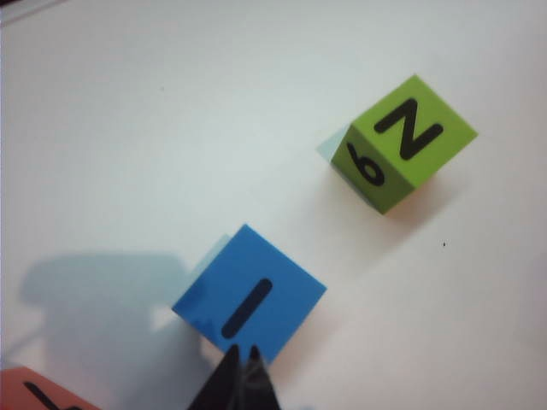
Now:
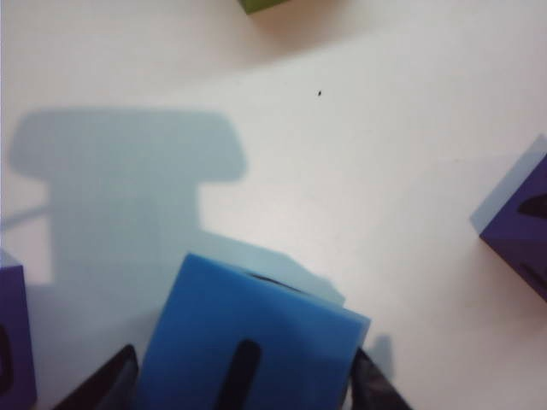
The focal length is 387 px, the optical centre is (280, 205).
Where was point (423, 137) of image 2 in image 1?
[516, 248]
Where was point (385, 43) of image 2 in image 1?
[466, 200]
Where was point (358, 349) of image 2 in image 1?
on the gripper
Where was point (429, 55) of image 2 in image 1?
[494, 198]
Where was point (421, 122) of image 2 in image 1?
[510, 239]
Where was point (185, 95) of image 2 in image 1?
[369, 276]
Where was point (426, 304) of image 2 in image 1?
out of view
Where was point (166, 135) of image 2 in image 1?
[368, 306]
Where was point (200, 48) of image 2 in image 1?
[365, 245]
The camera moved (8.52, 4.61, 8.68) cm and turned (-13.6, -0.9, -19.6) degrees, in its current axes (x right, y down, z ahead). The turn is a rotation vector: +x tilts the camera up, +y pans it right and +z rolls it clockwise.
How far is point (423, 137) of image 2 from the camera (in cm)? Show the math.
Match in image 1: (516, 248)
Lens distortion: small
With the camera's turn undone = (516, 248) rotated by (13.6, 0.9, 19.6) degrees = (507, 235)
Shift in y = 235 - 137 = 98 px
Pixels from centre = 235 - 205 = 30 px
Depth = (focal length * move down - pixels from centre * move ahead) / shift = (387 * 4.61 - 30 * 8.68) / 98 = (1784.07 - 260.4) / 98 = 1523.67 / 98 = 15.5 cm
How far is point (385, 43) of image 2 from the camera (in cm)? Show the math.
Match in image 1: (466, 200)
Lens distortion: small
With the camera's turn undone = (466, 200) rotated by (13.6, 0.9, 19.6) degrees = (482, 174)
Shift in y = 174 - 43 = 131 px
Pixels from centre = 174 - 205 = -31 px
Depth = (focal length * move down - pixels from centre * move ahead) / shift = (387 * 4.61 - (-31) * 8.68) / 131 = (1784.07 - (-269.08)) / 131 = 2053.15 / 131 = 15.7 cm
